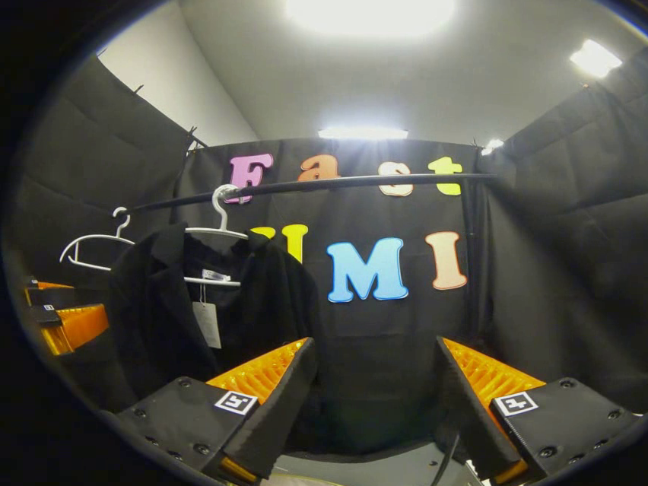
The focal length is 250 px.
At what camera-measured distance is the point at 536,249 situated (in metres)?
0.602

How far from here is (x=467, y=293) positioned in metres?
0.866

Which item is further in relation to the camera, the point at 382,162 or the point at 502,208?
the point at 382,162

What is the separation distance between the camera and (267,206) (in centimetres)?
122.0

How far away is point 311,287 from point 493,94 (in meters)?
3.065

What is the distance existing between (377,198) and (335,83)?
6.614ft

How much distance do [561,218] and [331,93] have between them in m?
2.692

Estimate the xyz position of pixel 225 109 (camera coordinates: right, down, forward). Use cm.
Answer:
(-131.6, -179.1, 238.7)

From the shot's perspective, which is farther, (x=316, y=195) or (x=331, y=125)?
(x=331, y=125)

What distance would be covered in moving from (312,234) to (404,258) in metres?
0.432

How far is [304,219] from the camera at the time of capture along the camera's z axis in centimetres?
116.3

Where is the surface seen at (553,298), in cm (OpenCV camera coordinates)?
(69.9, 21.2, 48.9)

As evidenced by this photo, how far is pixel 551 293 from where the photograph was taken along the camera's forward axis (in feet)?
1.639

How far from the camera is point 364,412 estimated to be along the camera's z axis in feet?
2.587

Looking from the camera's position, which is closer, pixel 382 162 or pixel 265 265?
pixel 265 265

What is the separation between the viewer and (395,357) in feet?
2.802

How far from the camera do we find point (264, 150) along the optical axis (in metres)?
1.310
